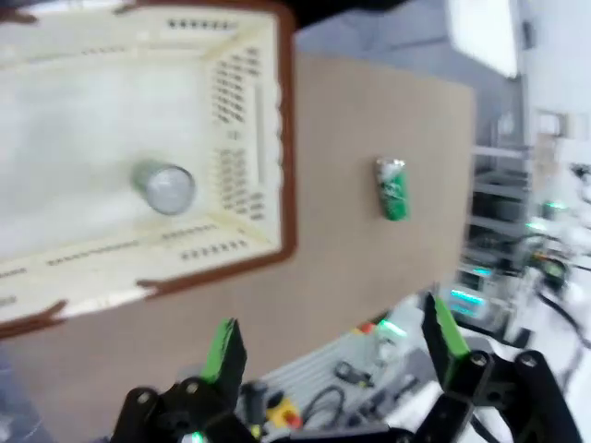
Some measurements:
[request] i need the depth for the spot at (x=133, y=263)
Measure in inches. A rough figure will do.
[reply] 12 inches.
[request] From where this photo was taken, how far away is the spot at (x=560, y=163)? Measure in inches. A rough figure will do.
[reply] 100 inches.
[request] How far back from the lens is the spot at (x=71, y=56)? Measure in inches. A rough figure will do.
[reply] 11 inches.
